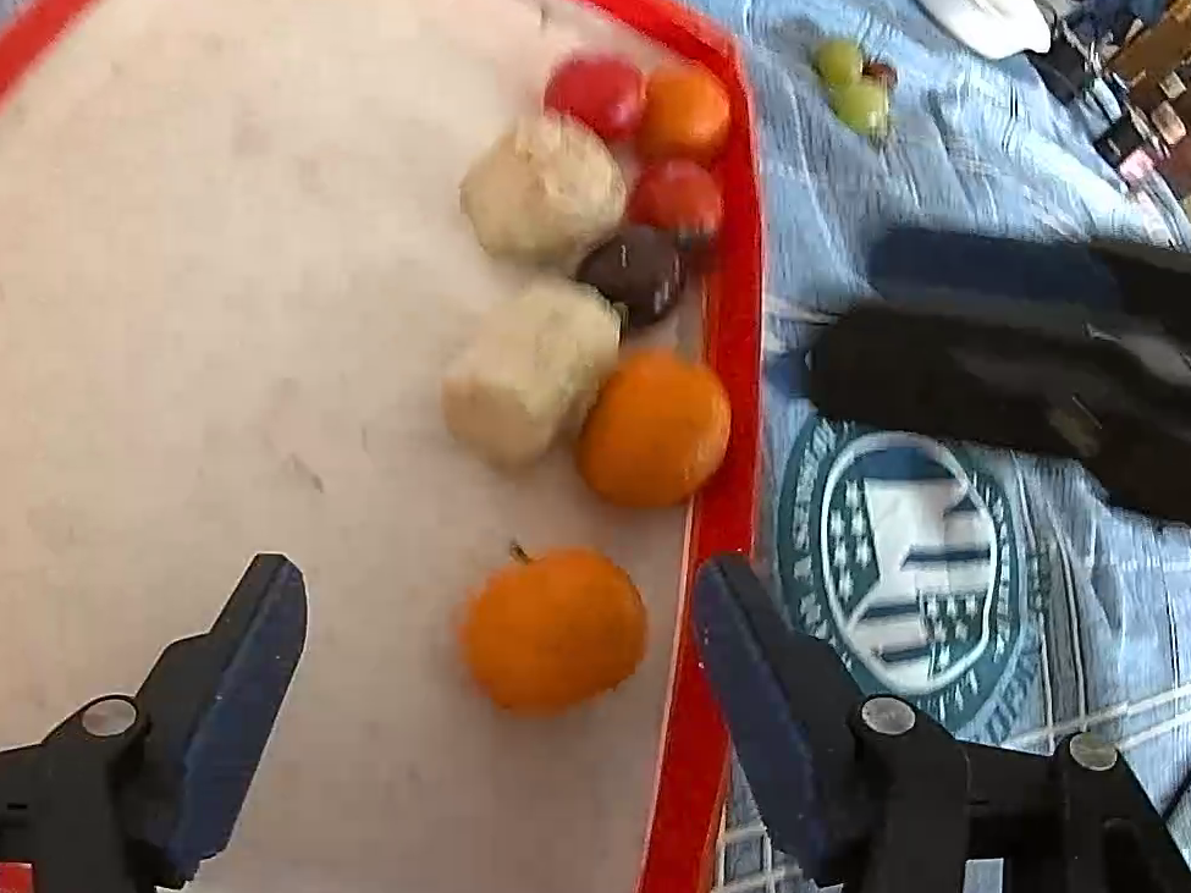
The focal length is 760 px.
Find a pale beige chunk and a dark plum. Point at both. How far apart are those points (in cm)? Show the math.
Pale beige chunk: pixel (528, 370), depth ≈ 15.9 cm
Dark plum: pixel (634, 277), depth ≈ 19.0 cm
Gap in the image plane ≈ 3.7 cm
Depth gap = 19.0 − 15.9 = 3.1 cm
Total distance = √(gap in the image plane² + depth gap²) = √(3.7² + 3.1²) = 4.8 cm
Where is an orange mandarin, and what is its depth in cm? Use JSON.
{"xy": [555, 629], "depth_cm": 12.7}
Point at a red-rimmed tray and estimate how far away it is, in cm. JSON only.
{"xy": [169, 282], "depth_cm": 16.1}
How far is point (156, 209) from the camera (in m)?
0.167
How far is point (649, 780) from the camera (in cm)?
14.9
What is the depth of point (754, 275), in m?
0.198
